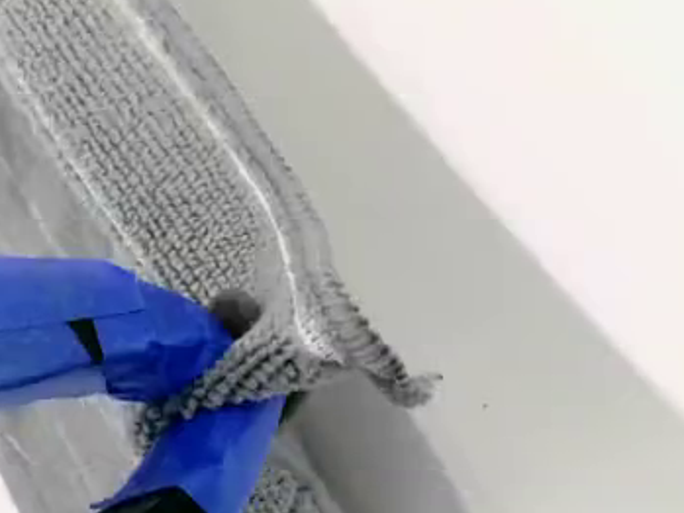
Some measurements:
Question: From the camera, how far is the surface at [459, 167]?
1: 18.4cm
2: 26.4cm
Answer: 1: 18.4cm

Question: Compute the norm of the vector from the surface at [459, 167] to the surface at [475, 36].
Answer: 2.6cm

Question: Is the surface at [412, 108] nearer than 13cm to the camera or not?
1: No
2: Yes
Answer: 1: No

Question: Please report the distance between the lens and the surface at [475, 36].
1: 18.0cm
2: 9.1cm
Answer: 1: 18.0cm

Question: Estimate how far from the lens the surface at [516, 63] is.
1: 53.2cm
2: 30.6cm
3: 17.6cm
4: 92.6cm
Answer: 3: 17.6cm

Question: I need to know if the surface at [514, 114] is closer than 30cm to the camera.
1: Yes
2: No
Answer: 1: Yes

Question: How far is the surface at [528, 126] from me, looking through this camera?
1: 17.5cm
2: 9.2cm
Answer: 1: 17.5cm

